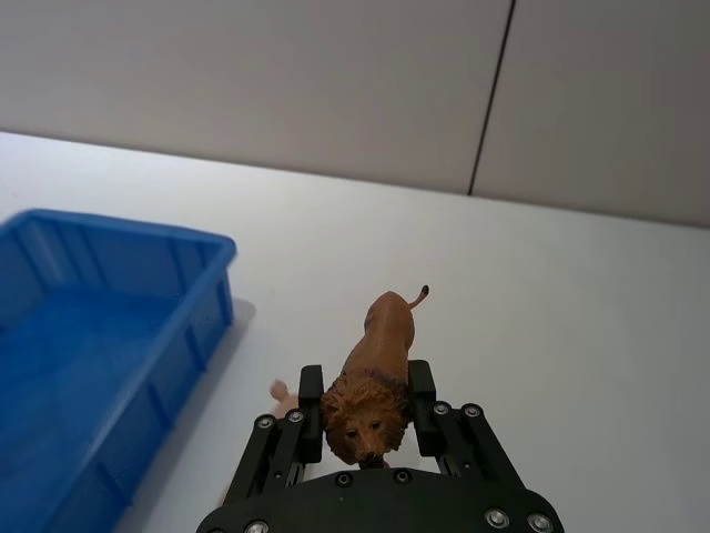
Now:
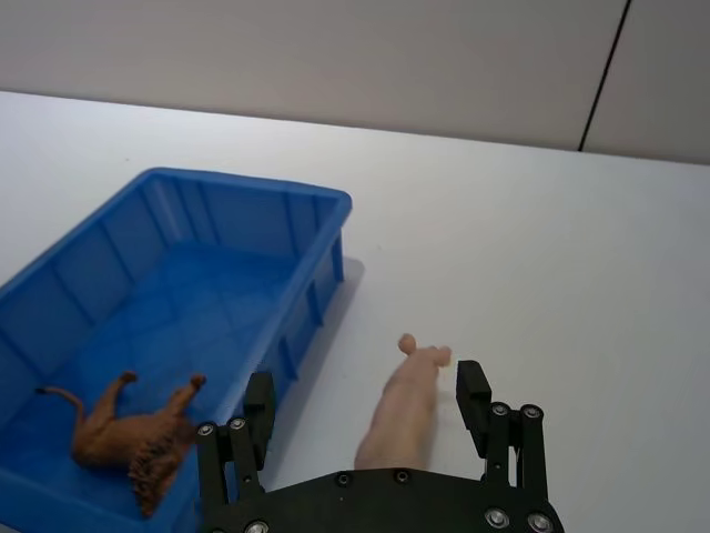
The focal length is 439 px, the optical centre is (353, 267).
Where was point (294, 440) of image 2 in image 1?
[164, 494]
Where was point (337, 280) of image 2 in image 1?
[225, 323]
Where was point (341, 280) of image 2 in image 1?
[229, 323]
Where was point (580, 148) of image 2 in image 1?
[470, 192]
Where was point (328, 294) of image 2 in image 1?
[215, 339]
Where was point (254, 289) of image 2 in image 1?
[139, 334]
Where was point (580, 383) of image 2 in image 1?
hidden
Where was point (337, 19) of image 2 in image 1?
[240, 65]
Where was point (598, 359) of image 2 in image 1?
[467, 394]
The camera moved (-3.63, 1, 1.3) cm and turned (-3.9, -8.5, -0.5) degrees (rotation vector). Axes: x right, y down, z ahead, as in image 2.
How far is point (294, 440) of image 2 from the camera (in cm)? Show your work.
Match in image 1: (164, 494)
Lens distortion: small
With the camera's turn undone = (164, 494) rotated by (3.9, 8.5, 0.5) degrees = (240, 446)
Shift in x = 240 − 294 = -54 px
Pixels from centre = 240 − 353 = -113 px
Depth = (focal length × move right − pixels from centre × move ahead) / shift = (439 × (-3.63) − (-113) × 1.3) / (-54) = (-1593.57 − (-146.9)) / (-54) = -1446.67 / (-54) = 26.8 cm
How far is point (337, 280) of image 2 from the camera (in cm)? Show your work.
Match in image 1: (225, 323)
Lens distortion: small
With the camera's turn undone = (225, 323) rotated by (3.9, 8.5, 0.5) degrees = (293, 291)
Shift in x = 293 − 337 = -44 px
Pixels from centre = 293 − 353 = -60 px
Depth = (focal length × move right − pixels from centre × move ahead) / shift = (439 × (-3.63) − (-60) × 1.3) / (-44) = (-1593.57 − (-78)) / (-44) = -1515.57 / (-44) = 34.4 cm
